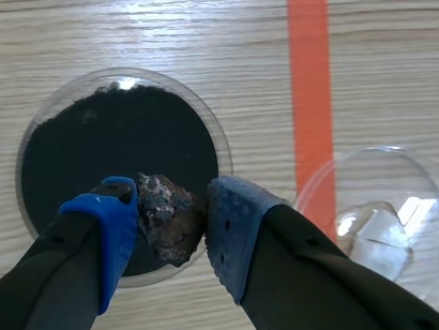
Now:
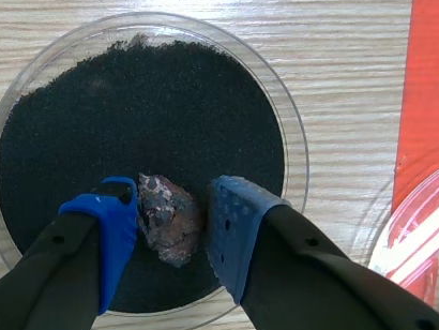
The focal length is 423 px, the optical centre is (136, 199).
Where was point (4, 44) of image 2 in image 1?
[26, 91]
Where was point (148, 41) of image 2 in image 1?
[120, 86]
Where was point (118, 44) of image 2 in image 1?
[101, 89]
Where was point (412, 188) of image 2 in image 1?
[309, 177]
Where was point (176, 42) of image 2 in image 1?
[138, 86]
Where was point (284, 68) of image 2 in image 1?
[211, 100]
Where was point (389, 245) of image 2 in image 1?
hidden
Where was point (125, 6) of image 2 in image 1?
[104, 65]
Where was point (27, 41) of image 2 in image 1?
[41, 88]
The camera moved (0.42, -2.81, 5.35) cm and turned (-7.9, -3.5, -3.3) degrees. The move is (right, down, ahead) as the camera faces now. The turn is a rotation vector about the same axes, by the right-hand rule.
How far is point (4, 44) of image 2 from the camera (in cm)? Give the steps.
Match in image 1: (26, 91)
Lens distortion: small
With the camera's turn undone = (26, 91) rotated by (7.9, 3.5, 3.3) degrees = (57, 22)
Parallax in x = 57 - 4 = 53 px
Pixels from centre = 57 - 136 = -79 px
Depth = (focal length · move right - pixels from centre · move ahead) / parallax = (423 · 0.42 - (-79) · 5.35) / 53 = (177.66 - (-422.65)) / 53 = 600.31 / 53 = 11.3 cm
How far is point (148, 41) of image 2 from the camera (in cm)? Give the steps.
Match in image 1: (120, 86)
Lens distortion: small
With the camera's turn undone = (120, 86) rotated by (7.9, 3.5, 3.3) degrees = (154, 21)
Parallax in y = 21 - 41 = -20 px
Pixels from centre = 21 - 199 = -178 px
Depth = (focal length · move down - pixels from centre · move ahead) / parallax = (423 · (-2.81) - (-178) · 5.35) / (-20) = (-1188.63 - (-952.3)) / (-20) = -236.33 / (-20) = 11.8 cm
